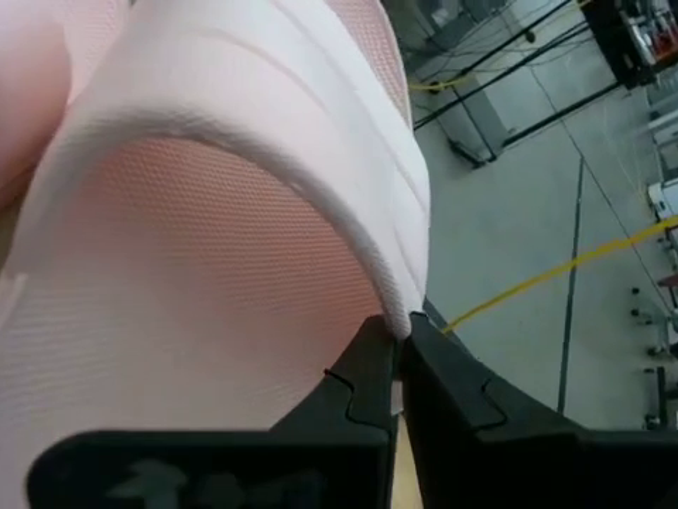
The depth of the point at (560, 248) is 2798 mm.
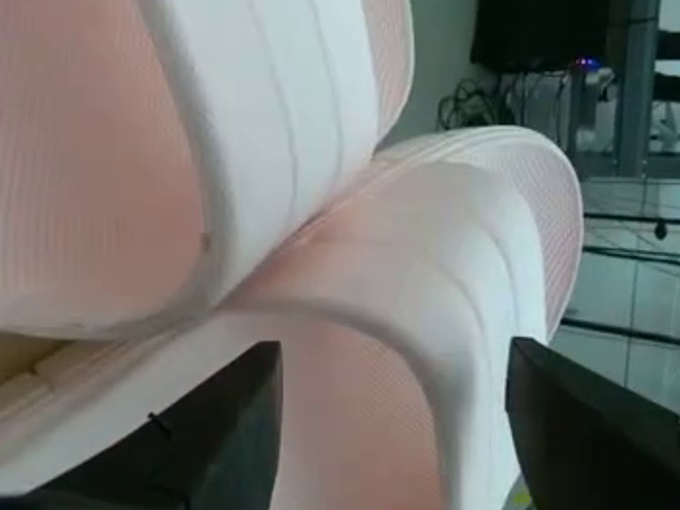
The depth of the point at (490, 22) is 2285 mm.
